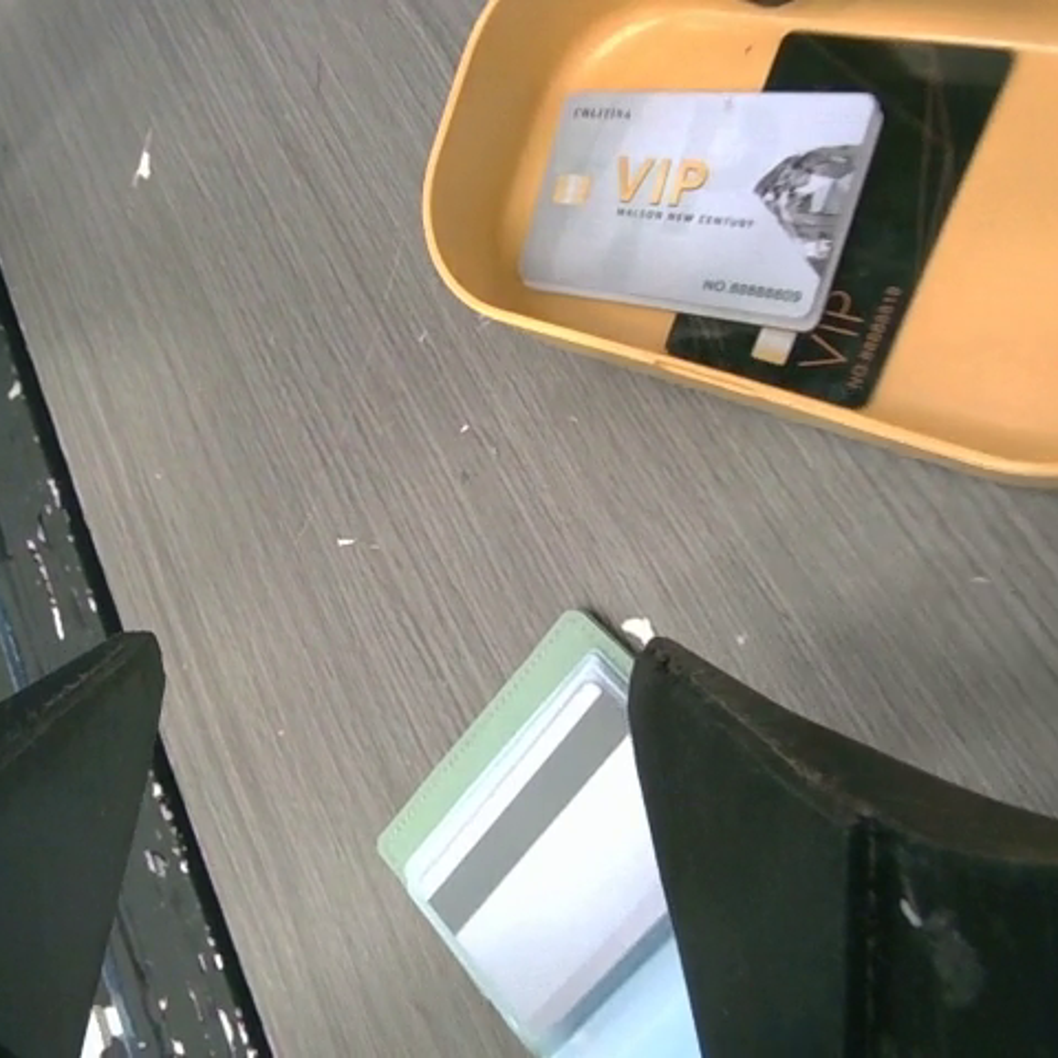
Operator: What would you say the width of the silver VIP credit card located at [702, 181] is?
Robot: The silver VIP credit card located at [702, 181]: about 5.7 centimetres.
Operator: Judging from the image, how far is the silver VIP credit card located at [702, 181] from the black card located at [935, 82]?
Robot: 5.5 centimetres
